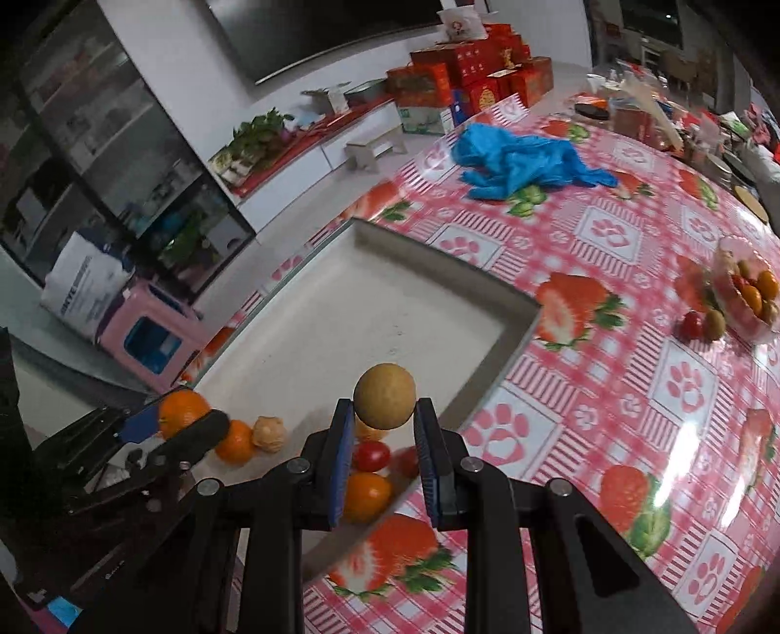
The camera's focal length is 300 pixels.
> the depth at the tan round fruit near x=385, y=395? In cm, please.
11.1
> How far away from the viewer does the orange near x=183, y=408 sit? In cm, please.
13.2
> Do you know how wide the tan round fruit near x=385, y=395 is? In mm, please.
24
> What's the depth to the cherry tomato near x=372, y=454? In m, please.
0.185
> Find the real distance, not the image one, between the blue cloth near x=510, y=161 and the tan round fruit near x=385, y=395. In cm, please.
32.9
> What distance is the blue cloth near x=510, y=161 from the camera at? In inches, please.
11.5
